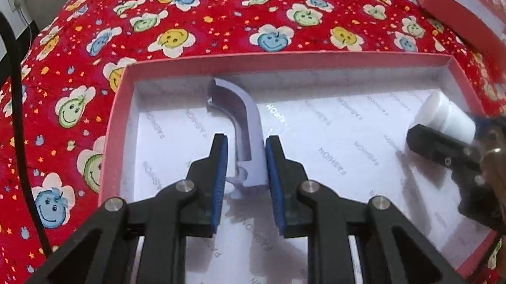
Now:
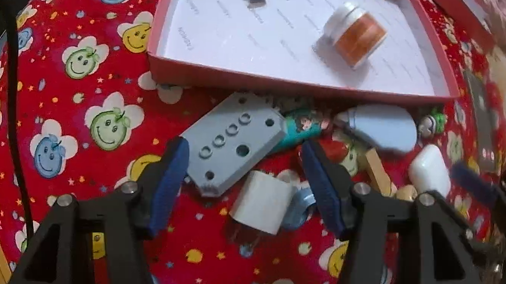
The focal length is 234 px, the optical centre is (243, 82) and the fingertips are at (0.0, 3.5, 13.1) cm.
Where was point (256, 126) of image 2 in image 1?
out of view
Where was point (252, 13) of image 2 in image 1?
[247, 229]
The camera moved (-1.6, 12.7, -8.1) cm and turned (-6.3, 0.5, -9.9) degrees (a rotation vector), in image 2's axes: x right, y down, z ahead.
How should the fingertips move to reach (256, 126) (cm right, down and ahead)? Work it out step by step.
In image 1: out of view, so can't triangulate
Depth ≈ 13.2 cm
Right of the camera = (x − centre x) × depth / focal length = (256 − 243) × 13.2 / 234 = 0.7 cm
Down from the camera = (y − centre y) × depth / focal length = (126 − 82) × 13.2 / 234 = 2.5 cm
From the fingertips = (right, down, depth) − fingertips = (0.7, 2.5, 13.2) − (0.0, 3.5, 13.1) = (0.7, -1.0, 0.1) cm
Would the fingertips close on that exact spot? yes
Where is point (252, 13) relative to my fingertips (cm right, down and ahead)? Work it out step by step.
In image 1: (247, 229)
Lens distortion: too large to triangulate
Depth ≈ 19.3 cm
Right of the camera ≈ 0.7 cm
Down from the camera ≈ -5.9 cm
From the fingertips = (right, down, depth) − fingertips = (0.7, -5.9, 19.3) − (0.0, 3.5, 13.1) = (0.7, -9.4, 6.2) cm
Would the fingertips close on that exact spot? no
